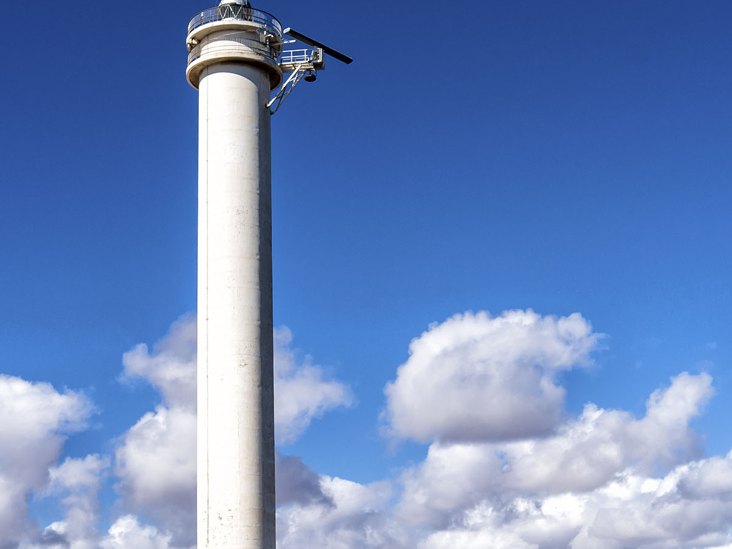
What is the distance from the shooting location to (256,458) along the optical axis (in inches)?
2240

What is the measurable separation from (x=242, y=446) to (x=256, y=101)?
1918 centimetres

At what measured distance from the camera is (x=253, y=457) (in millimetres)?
56809

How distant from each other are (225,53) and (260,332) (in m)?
15.9

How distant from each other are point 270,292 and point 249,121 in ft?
31.6

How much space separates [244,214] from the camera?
59.8 metres

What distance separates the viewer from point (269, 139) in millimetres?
62737

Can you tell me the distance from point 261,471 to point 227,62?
74.5ft

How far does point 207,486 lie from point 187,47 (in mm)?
25087

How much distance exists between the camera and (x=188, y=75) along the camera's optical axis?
63983 mm

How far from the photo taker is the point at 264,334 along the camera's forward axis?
58.9 metres

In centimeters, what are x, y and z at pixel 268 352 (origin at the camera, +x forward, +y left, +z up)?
(5896, 514, -413)

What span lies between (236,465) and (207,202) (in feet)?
46.5

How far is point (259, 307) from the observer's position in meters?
59.0

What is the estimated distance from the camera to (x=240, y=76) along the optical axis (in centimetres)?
6224

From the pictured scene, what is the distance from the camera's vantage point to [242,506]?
56044 mm

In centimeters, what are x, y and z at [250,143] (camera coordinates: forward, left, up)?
(6113, 632, 716)

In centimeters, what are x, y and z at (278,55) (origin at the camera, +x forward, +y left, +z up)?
(6480, 509, 1271)
